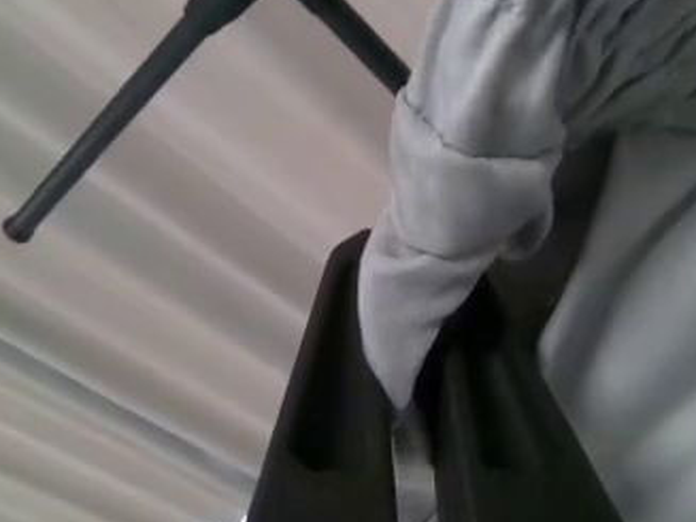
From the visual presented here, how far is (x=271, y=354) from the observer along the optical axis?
1.565m

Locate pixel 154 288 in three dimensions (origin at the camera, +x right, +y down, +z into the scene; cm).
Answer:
(-40.8, 5.9, 145.1)

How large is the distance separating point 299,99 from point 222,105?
0.450ft

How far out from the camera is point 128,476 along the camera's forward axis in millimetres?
1879

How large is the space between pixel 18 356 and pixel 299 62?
964mm

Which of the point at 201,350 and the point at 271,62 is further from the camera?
the point at 201,350

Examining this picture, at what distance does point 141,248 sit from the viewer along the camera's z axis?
1.398 m

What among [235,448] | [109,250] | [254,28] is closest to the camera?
[254,28]

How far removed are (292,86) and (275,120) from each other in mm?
76

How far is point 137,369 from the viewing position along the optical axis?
1.603m

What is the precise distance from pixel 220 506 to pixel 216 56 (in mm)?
1328

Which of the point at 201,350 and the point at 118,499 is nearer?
the point at 201,350

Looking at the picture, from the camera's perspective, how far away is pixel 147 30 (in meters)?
1.125

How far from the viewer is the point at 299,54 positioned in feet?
3.758

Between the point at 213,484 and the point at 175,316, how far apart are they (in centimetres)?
61.5

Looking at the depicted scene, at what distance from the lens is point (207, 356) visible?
1.579 meters

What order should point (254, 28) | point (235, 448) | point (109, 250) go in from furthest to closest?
point (235, 448) → point (109, 250) → point (254, 28)

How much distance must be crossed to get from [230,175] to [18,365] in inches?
28.65

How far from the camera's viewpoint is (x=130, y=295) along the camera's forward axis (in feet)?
4.809

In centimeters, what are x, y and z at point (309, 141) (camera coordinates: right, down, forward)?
(-6.8, -21.4, 125.0)

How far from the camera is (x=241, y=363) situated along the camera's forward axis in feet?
5.201

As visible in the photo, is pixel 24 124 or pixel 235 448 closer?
pixel 24 124

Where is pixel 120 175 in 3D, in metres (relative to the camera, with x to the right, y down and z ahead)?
(-0.428, -0.159, 1.295)
